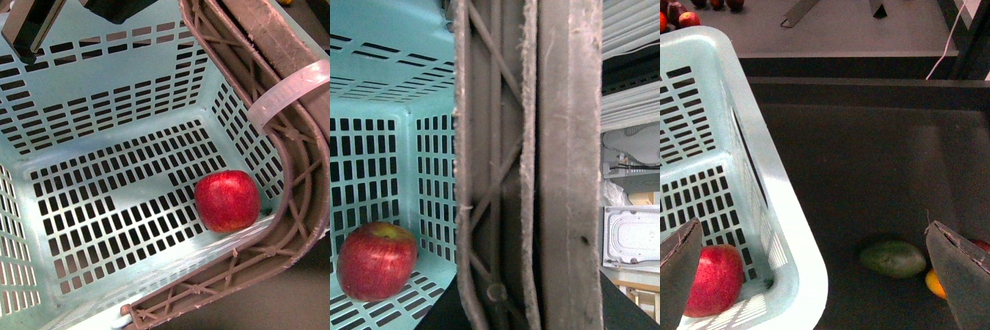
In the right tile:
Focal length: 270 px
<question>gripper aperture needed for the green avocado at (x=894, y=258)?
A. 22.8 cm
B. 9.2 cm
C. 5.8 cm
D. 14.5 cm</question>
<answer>C. 5.8 cm</answer>
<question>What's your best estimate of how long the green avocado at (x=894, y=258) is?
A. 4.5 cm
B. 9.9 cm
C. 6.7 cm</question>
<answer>B. 9.9 cm</answer>
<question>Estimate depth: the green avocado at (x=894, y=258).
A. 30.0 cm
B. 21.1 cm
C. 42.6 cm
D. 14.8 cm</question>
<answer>C. 42.6 cm</answer>
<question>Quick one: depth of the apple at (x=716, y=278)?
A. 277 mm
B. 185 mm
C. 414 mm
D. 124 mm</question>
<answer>A. 277 mm</answer>
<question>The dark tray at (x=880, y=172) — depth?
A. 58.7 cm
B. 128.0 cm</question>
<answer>A. 58.7 cm</answer>
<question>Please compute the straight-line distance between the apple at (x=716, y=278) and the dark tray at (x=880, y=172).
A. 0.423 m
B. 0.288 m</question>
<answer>A. 0.423 m</answer>
